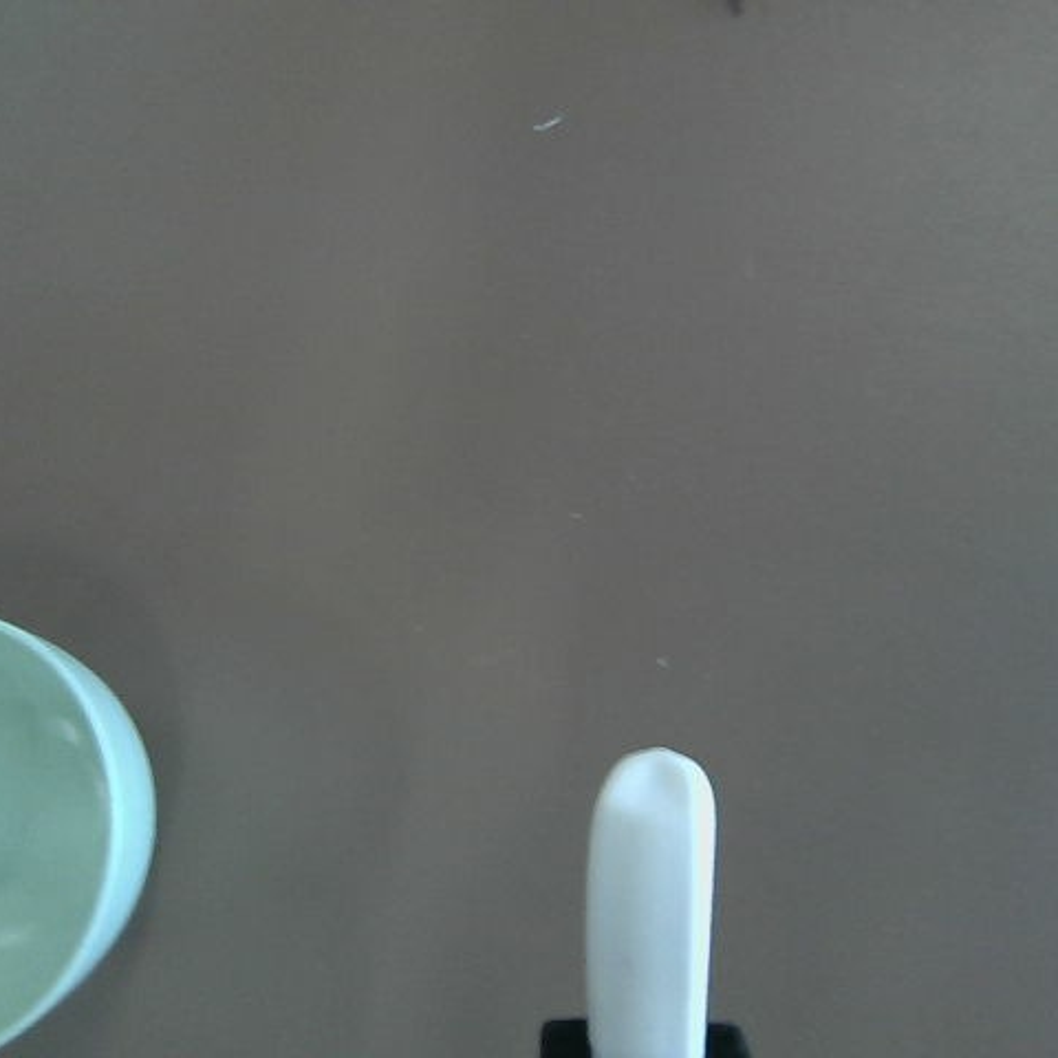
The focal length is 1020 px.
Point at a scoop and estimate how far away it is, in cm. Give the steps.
Position in the image: (655, 821)
Endpoints: (586, 901), (711, 907)
Apparent size = √((711 - 586)² + (907 - 901)²) = 125 px
Actual size ≈ 1.8 cm
Distance from the camera = focal length · actual size / apparent size = 1020 · 1.8 / 125 = 14.7 cm
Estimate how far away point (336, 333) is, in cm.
36.6
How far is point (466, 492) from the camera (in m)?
0.35
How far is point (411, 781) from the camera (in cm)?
33.5
